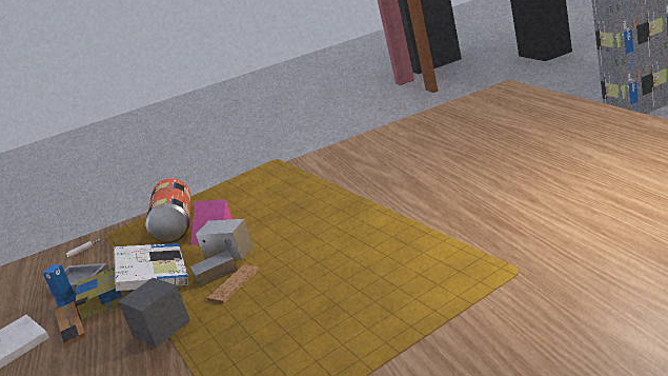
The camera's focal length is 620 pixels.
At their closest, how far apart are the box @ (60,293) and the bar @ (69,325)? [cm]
approximately 0.7 cm
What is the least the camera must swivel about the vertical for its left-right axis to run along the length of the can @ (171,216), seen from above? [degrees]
approximately 78 deg
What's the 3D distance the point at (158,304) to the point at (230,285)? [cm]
approximately 10.6 cm
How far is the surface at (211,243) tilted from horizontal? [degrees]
approximately 90 deg
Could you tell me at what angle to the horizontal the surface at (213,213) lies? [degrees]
approximately 51 deg
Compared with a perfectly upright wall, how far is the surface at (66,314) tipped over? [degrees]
approximately 90 deg
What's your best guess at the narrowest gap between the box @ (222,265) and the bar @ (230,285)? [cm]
approximately 0.6 cm
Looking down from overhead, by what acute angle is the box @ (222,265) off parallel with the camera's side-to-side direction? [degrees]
approximately 26 deg
